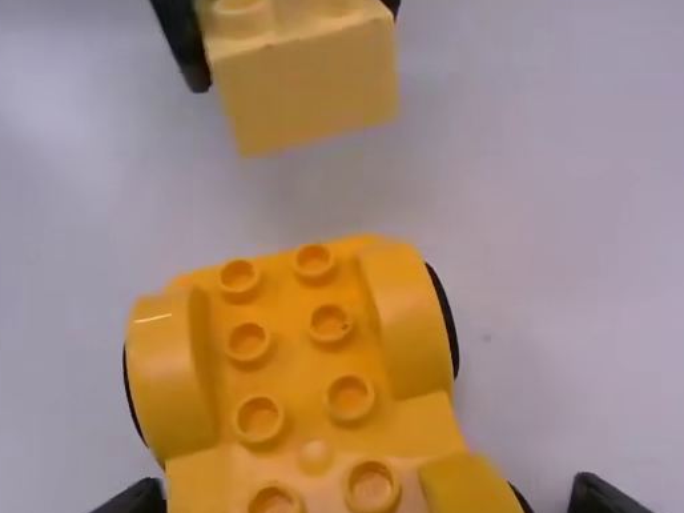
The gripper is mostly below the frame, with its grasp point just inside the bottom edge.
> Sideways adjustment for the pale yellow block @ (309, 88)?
Left 1.1 cm
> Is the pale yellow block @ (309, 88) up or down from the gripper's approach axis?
Up
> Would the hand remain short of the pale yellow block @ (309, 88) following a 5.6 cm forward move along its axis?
No
